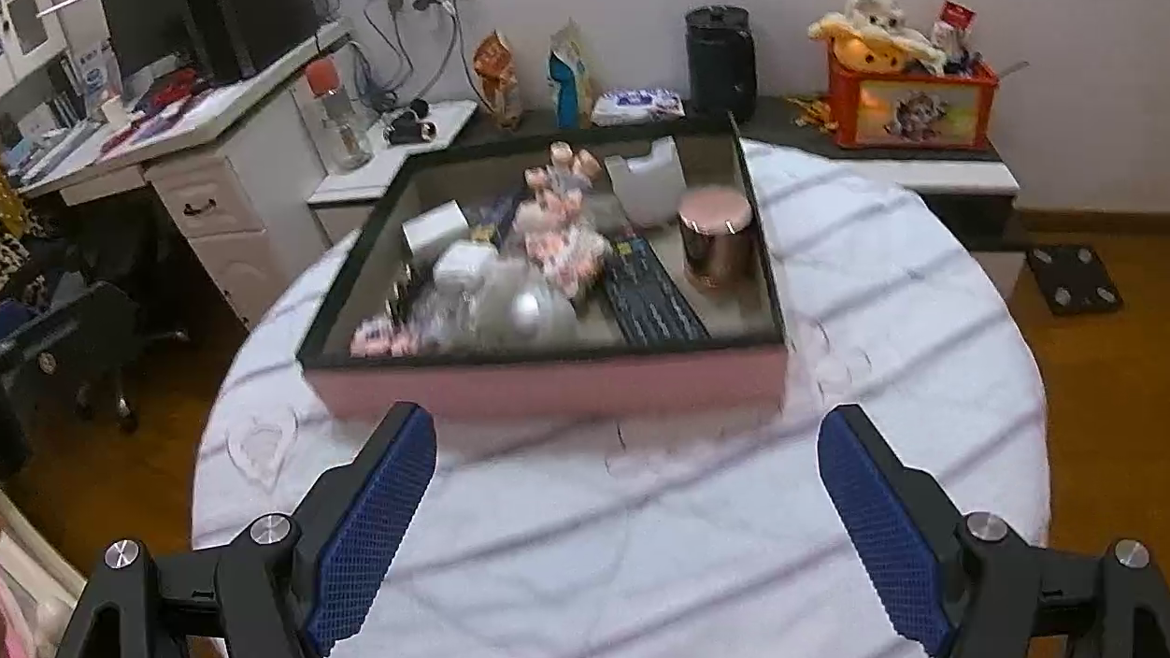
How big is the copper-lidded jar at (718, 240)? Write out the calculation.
Physical size ≈ 6.3 cm
Edge pixels: (713, 186), (723, 286)
Apparent size = √((723 − 713)² + (286 − 186)²) = 100 px
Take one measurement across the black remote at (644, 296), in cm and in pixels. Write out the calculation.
Physical size ≈ 4.4 cm
Edge pixels: (615, 317), (672, 278)
Apparent size = √((672 − 615)² + (317 − 278)²) = 69 px
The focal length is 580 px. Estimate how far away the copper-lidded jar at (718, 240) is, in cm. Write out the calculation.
Distance from the camera = focal length × physical size ÷ apparent size = 580 × 6.3 ÷ 100 = 36.5 cm
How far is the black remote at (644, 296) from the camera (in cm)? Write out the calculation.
Distance from the camera = focal length × physical size ÷ apparent size = 580 × 4.4 ÷ 69 = 37.0 cm
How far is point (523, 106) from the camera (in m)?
1.344
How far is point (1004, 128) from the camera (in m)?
1.174
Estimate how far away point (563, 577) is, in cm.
24.1
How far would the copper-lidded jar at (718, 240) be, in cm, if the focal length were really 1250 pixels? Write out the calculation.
Distance from the camera = focal length × physical size ÷ apparent size = 1250 × 6.3 ÷ 100 = 78.8 cm
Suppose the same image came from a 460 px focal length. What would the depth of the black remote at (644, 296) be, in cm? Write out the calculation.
Distance from the camera = focal length × physical size ÷ apparent size = 460 × 4.4 ÷ 69 = 29.3 cm
